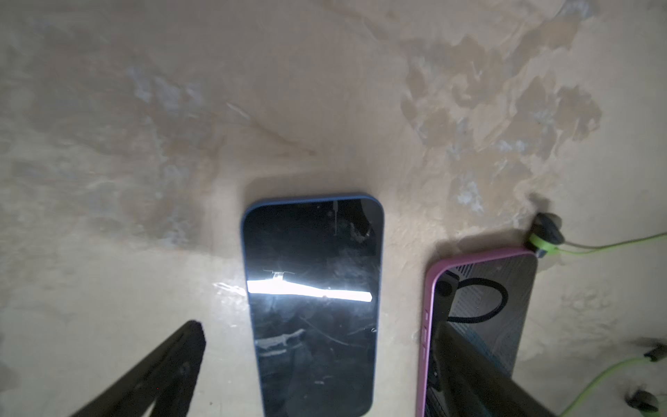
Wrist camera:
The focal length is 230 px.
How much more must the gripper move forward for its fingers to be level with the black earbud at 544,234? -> approximately 5.6 centimetres
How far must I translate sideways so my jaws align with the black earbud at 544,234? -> 13.6 centimetres to the right
